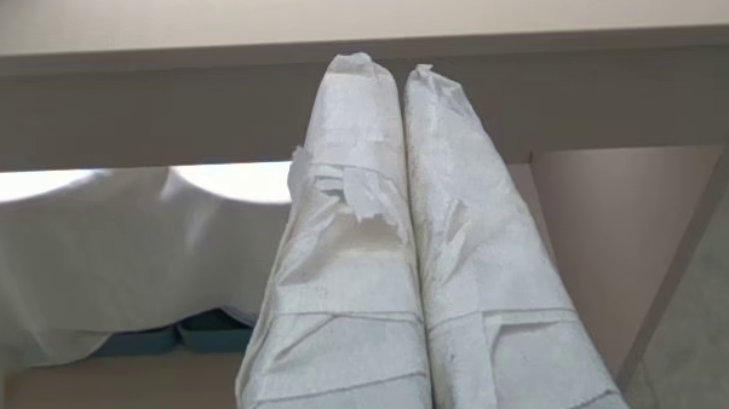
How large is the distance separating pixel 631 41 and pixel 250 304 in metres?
0.468

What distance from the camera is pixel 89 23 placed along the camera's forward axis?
1.379 ft

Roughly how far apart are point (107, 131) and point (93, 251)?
0.282 m

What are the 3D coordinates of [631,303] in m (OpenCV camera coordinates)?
(0.226, 0.083, 0.689)

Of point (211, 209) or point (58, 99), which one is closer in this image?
point (58, 99)

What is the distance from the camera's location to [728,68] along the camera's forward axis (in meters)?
0.450

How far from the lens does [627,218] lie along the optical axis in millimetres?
680

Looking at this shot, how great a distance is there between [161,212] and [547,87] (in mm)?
375

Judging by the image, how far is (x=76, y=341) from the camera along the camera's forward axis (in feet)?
2.575

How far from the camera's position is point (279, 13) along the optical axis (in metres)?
0.424

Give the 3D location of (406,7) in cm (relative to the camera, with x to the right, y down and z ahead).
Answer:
(2.2, -10.9, 42.9)

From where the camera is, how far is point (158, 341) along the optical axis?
32.22 inches

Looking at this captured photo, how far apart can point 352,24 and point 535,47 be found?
0.099m

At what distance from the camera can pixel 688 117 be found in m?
0.480

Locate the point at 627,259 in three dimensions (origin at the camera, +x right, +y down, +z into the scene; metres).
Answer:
(0.223, 0.046, 0.687)

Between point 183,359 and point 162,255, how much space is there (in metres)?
0.165

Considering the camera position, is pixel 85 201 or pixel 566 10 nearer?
pixel 566 10

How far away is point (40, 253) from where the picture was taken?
0.701 m

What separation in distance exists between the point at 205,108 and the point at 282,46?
2.56 inches

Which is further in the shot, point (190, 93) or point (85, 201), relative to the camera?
point (85, 201)

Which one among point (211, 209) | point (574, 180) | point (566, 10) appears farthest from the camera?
point (574, 180)

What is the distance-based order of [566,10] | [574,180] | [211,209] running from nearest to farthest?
1. [566,10]
2. [211,209]
3. [574,180]

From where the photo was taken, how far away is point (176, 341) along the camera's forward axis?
0.826m
